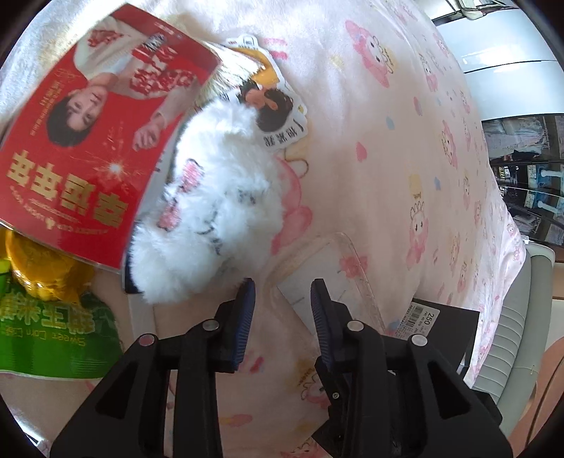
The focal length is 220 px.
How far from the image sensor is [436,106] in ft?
0.84

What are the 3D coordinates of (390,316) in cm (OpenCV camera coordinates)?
(12.6, 9.8, 20.9)

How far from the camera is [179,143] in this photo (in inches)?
3.54

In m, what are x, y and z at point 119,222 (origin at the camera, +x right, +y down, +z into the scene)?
(-0.073, -0.003, 0.079)

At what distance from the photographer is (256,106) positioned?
11.8 cm

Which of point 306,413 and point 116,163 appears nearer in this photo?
point 116,163

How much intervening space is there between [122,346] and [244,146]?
14.3 centimetres

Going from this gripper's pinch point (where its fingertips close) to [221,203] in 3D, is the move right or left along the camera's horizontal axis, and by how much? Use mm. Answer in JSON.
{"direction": "left", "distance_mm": 23}

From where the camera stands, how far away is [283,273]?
0.14m

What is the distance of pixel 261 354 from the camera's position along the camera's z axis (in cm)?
13.8

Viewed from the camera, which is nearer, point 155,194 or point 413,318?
point 155,194

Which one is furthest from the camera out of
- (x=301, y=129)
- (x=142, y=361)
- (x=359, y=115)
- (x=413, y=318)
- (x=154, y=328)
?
(x=413, y=318)

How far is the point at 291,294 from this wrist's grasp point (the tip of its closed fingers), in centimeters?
1.6

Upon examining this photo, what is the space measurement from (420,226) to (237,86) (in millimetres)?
235

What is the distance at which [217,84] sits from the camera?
0.11m

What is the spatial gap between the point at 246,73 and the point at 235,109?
0.05 m

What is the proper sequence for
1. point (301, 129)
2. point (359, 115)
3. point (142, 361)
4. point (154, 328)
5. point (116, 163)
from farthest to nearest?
point (359, 115)
point (301, 129)
point (154, 328)
point (116, 163)
point (142, 361)

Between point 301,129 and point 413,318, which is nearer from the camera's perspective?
point 301,129

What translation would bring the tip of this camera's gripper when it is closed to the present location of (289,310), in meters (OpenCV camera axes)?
(0.007, 0.021, 0.012)

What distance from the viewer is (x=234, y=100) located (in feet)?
0.37

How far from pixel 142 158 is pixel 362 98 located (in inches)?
7.13

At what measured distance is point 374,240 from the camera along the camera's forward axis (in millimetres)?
174

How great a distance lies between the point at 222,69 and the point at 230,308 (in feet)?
0.45

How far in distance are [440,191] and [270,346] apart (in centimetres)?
30.5

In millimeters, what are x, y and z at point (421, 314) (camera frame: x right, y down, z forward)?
(184, 110, 222)

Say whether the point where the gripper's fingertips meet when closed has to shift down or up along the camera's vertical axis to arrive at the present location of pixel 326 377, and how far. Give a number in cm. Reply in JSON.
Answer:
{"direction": "down", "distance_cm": 7.6}

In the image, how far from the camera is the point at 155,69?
0.08m
